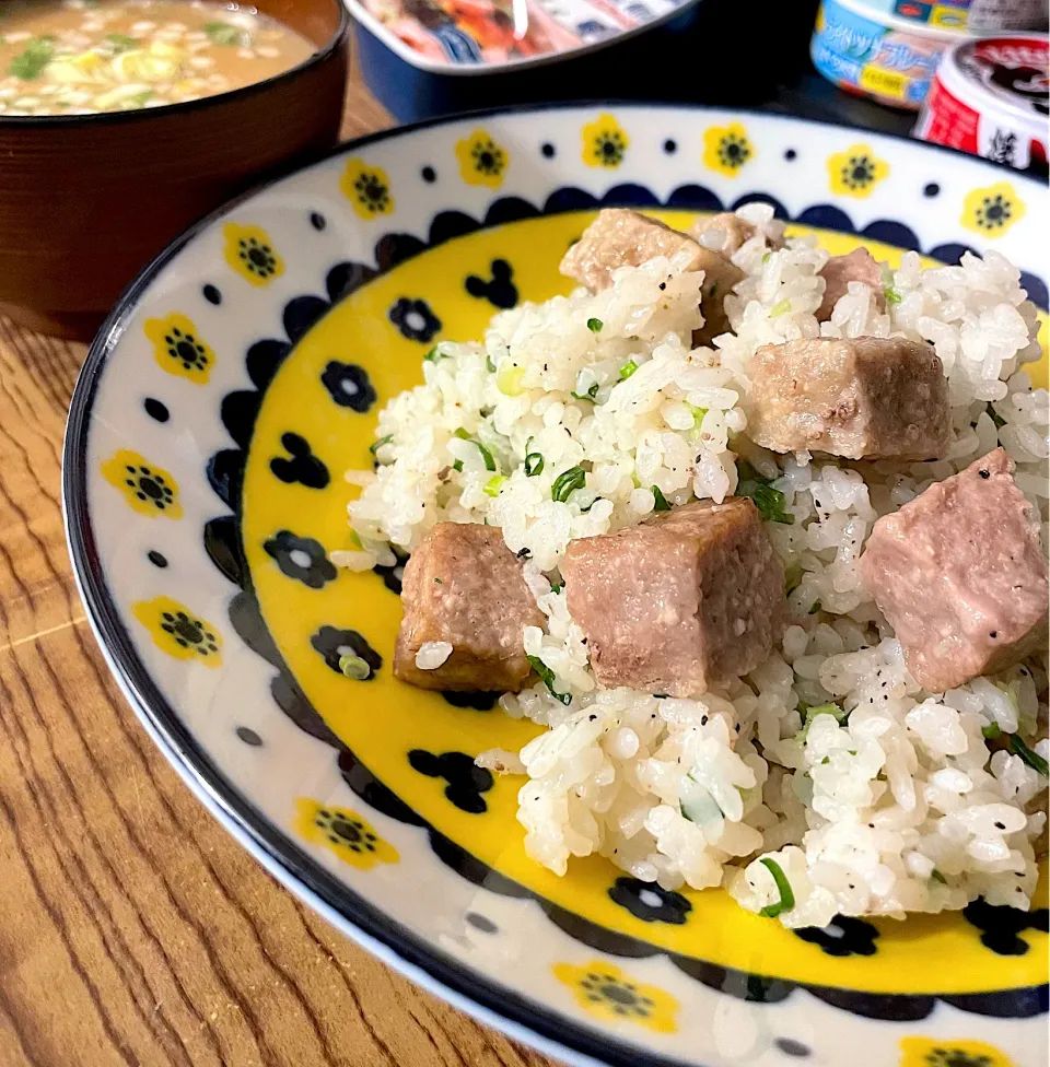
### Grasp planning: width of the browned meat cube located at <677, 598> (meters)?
0.027 m.

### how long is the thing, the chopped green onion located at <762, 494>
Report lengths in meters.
0.012 m.

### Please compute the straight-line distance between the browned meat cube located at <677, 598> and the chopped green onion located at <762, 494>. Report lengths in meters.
0.032 m.

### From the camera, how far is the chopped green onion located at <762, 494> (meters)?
0.215 m.

